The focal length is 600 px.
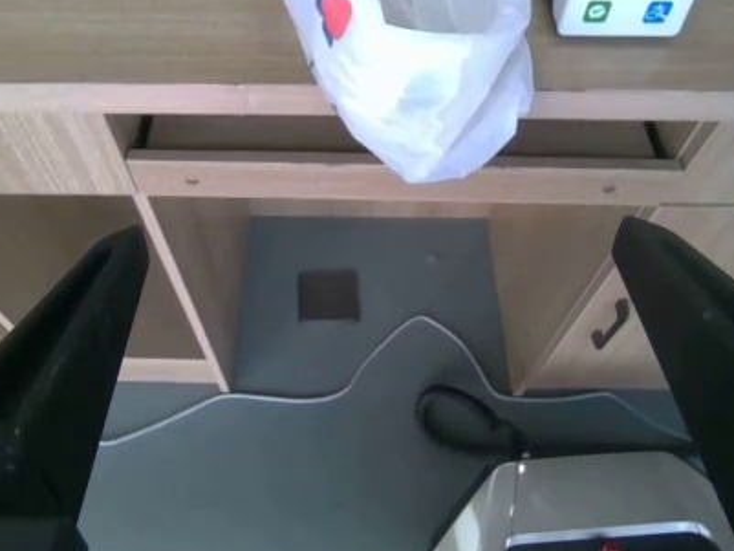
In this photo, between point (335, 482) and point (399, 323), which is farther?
point (399, 323)

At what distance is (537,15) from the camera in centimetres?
48.3

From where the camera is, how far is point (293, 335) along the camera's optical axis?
1.098 metres

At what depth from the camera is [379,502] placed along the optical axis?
96.1 cm

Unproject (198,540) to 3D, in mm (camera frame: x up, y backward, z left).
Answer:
(-411, -916, 261)

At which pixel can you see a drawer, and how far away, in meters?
[268, 176], 0.537 meters

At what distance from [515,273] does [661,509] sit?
0.427m

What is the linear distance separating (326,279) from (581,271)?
517 mm

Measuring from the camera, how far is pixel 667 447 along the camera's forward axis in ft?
3.472

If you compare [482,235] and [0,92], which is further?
[482,235]

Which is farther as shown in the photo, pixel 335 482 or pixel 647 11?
pixel 335 482

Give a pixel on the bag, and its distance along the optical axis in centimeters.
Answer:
(414, 37), 32.1 centimeters

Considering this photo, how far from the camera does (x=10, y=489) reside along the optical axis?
7.3 centimetres

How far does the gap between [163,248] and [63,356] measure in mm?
607

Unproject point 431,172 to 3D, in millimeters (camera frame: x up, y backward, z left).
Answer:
(65, -386, -40)

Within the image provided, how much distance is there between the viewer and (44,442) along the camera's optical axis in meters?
0.082

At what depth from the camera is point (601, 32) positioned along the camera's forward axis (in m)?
0.465

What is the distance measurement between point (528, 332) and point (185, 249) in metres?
0.547

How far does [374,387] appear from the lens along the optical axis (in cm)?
105.8
